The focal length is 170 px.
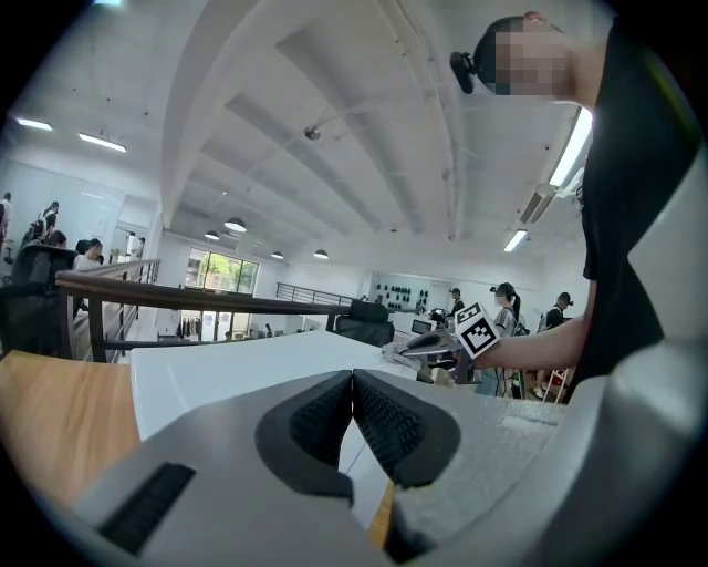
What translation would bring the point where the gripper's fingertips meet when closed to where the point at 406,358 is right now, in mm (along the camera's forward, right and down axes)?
(221, 104, 106)

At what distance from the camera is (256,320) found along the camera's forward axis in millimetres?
7387

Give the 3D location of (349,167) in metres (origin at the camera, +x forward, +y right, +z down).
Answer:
(3.057, -0.101, -2.390)

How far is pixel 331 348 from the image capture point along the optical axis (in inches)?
15.72

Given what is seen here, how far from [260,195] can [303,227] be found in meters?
1.937

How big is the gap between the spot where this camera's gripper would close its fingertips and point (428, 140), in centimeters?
308.3

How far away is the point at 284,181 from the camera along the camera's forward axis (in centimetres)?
371.0

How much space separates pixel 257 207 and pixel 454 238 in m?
6.140

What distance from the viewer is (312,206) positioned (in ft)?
15.674

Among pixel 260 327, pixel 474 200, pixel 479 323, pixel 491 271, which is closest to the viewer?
pixel 479 323

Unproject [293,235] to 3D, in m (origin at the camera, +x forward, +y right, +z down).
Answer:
(6.203, -2.351, -1.884)

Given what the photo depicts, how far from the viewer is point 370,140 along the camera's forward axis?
2239 mm

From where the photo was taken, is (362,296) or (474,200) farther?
(362,296)

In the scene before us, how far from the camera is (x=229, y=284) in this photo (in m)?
6.282

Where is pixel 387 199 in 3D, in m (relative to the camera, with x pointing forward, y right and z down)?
(3.968, 0.861, -2.133)

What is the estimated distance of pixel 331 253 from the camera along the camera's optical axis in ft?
20.356

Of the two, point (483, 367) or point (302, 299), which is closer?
point (483, 367)

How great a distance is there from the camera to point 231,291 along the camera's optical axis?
6.395m

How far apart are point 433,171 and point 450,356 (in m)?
3.431

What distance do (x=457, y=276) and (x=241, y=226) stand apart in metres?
6.001

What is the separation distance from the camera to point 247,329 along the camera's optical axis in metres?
7.382

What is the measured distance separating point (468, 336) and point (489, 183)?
361.6 cm

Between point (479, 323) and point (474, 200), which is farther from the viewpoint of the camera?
point (474, 200)

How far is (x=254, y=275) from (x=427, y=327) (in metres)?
7.105

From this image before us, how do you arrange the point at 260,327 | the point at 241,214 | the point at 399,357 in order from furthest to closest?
the point at 260,327, the point at 241,214, the point at 399,357

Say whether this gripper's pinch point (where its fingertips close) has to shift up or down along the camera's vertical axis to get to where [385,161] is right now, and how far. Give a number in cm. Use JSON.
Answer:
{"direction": "up", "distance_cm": 230.9}

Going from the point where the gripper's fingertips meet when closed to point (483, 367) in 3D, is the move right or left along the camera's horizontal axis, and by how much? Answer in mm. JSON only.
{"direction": "right", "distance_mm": 258}
